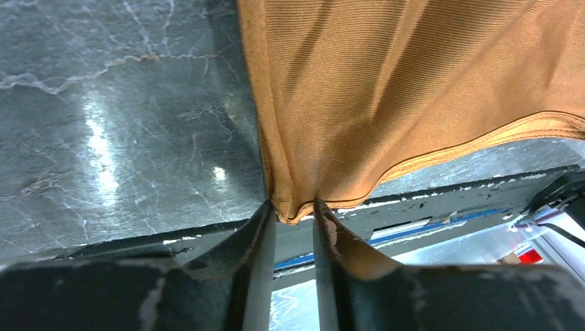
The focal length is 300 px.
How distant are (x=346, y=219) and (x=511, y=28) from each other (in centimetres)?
13.7

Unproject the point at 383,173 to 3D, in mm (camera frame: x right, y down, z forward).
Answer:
(47, 4, 165)

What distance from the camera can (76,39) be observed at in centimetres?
6.7

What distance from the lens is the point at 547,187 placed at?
1.144 feet

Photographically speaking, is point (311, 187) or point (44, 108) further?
point (311, 187)

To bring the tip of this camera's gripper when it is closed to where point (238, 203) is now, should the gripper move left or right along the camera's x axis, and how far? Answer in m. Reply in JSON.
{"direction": "left", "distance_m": 0.026}

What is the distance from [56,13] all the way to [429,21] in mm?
104

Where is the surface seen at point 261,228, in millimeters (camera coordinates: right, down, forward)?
(-13, 22, 105)

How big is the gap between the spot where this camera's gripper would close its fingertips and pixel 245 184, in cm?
2.8

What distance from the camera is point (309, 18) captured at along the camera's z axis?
8.4 centimetres

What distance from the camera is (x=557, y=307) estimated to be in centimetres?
3.0

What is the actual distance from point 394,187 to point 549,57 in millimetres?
103

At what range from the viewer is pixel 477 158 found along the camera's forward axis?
208 millimetres

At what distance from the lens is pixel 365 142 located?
0.441 feet

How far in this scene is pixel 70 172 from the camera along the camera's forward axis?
9.5 cm

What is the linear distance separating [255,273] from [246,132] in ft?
0.16

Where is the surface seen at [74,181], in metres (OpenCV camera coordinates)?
(-0.074, 0.005, 0.098)

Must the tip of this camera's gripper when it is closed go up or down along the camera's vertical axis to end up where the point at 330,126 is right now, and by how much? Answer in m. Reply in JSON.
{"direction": "up", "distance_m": 0.035}

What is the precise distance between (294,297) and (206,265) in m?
0.26

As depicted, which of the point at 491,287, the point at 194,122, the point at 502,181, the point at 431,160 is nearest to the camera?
the point at 491,287

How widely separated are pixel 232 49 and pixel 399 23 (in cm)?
5.4

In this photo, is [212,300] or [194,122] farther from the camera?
[194,122]

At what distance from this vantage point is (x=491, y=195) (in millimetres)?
292

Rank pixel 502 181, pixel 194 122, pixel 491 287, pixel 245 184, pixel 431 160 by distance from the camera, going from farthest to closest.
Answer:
pixel 502 181 > pixel 431 160 > pixel 245 184 > pixel 194 122 > pixel 491 287

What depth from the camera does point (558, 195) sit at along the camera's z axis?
35.9 cm

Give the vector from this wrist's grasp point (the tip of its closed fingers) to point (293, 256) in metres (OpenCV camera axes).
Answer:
(-0.001, 0.048, 0.070)

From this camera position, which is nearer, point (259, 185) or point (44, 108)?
point (44, 108)
